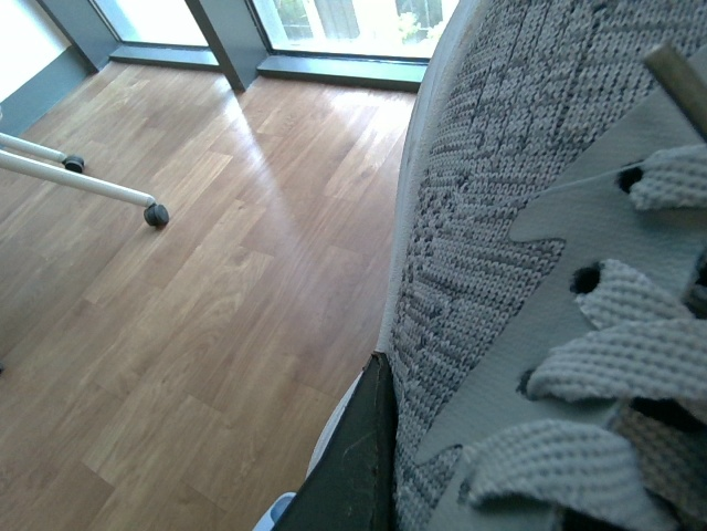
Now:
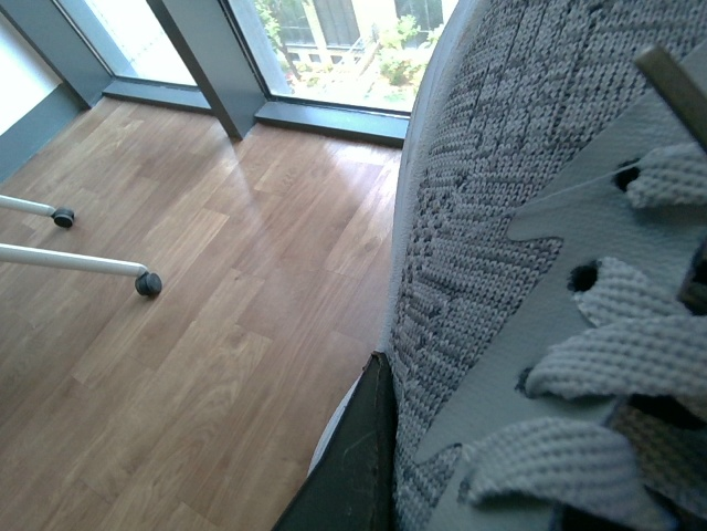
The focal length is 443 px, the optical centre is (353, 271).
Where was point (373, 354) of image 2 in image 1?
on the gripper
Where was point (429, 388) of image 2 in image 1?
on the gripper
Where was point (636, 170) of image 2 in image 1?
on the gripper
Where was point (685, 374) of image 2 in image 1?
on the gripper
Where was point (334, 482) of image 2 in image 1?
on the gripper
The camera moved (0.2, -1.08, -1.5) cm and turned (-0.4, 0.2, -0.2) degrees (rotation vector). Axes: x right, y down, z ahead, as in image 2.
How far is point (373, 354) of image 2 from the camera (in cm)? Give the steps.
Same point in image 1: it moves with the camera, so can't triangulate
Depth ≈ 9.7 cm
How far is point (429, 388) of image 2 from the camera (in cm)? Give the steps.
Same point in image 1: it moves with the camera, so can't triangulate
Depth ≈ 7.2 cm
